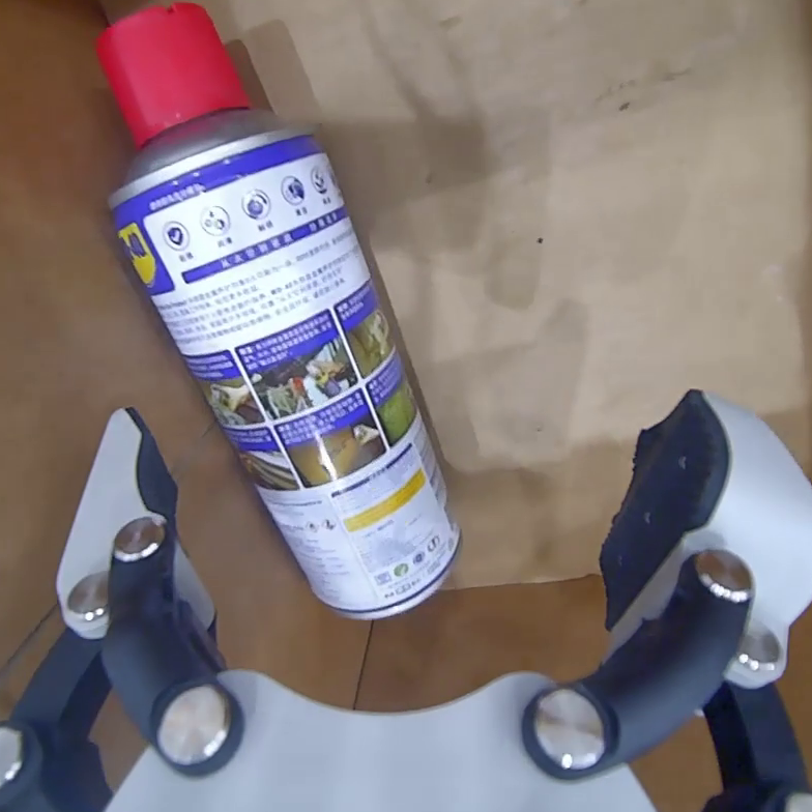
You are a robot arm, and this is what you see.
Query: Estimate how far from the lens the spray can at (276, 336) is. [inches] Leave out the unit.
Result: 5.2
Query: I'm curious how long the spray can at (276, 336) is. [inches] Leave out the unit.
Result: 7.6
Query: What's the camera depth reading for the box at (639, 116)? [inches] Leave out the unit.
Result: 5.8
Query: Looking at the picture, what's the actual width of the spray can at (276, 336)? [inches] Leave out the unit.
Result: 2.3
